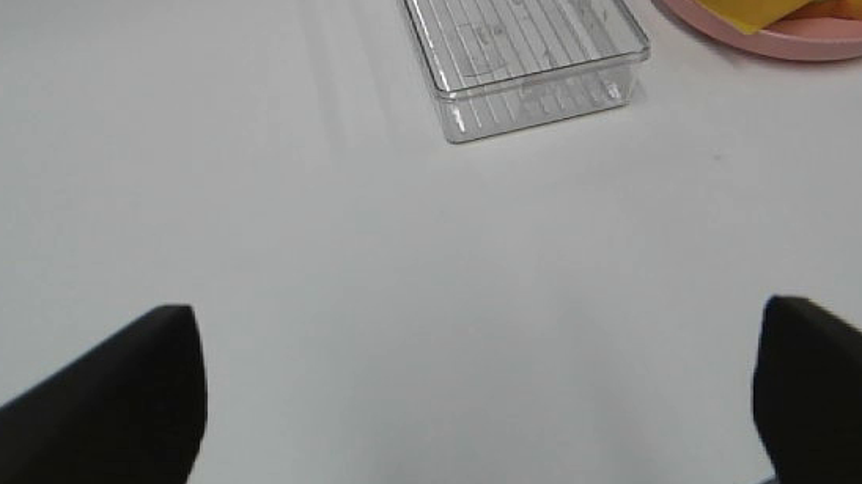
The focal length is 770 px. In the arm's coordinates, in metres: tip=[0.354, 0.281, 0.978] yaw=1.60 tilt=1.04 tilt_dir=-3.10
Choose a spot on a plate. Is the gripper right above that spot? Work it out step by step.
Plate: at (796, 44)
Where the gripper would land: below the picture
Offset right in the picture ≈ 0.203 m
Offset up in the picture ≈ 0.313 m
Picture right, in the arm's axes = (cos(yaw), sin(yaw)) = (cos(1.60), sin(1.60)) = (-0.029, 1.000)
Picture up, in the arm's axes = (-sin(yaw), cos(yaw)) = (-1.000, -0.029)
Move = offset right × picture right + offset up × picture up = 0.203 × (-0.029, 1.000) + 0.313 × (-1.000, -0.029) = (-0.319, 0.194) m
Goal = tip + move = (0.354, 0.281) + (-0.319, 0.194) = (0.035, 0.475) m
Distance to move = √((-0.319)² + 0.194²) = 0.373 m
Lined up (within 0.02 m)? 0.373 ≥ 0.02, so no
